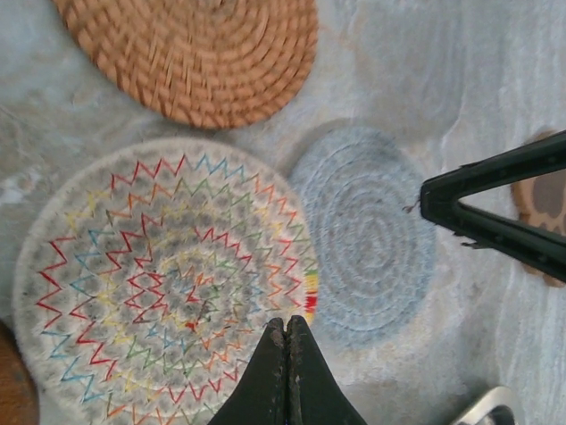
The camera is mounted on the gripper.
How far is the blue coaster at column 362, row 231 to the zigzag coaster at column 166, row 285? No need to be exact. 0.10 meters
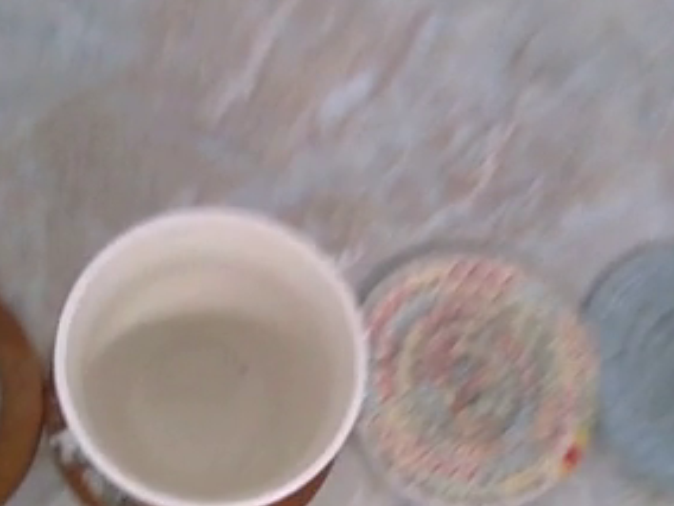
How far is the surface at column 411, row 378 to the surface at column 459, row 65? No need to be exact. 0.15 meters
